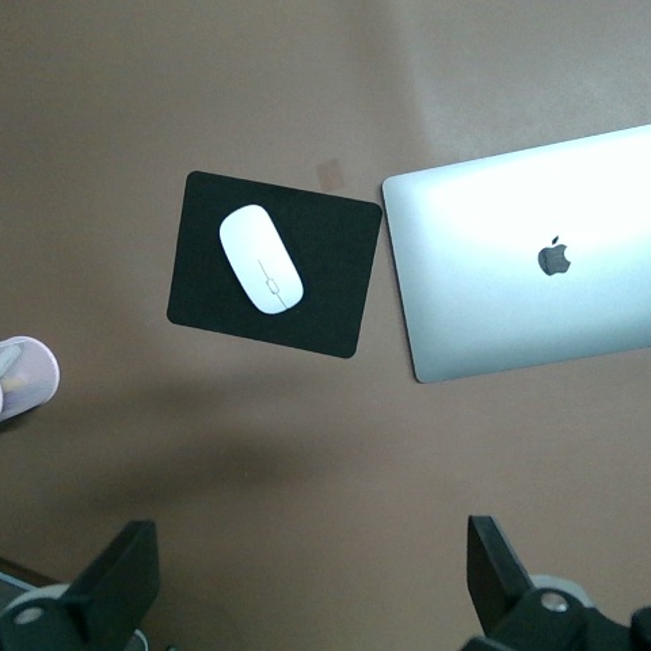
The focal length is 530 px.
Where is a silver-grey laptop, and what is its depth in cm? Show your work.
Location: (559, 251)
Edges: (540, 147), (575, 357)
Size in pixels = sqrt((575 - 540)^2 + (357 - 147)^2) = 213 px
Real size ≈ 20.9 cm
Distance from the camera = focal length * real size / size in pixels = 530 * 20.9 / 213 = 52.0 cm
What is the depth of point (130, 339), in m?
0.57
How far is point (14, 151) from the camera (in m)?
0.55
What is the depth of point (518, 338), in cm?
52.7
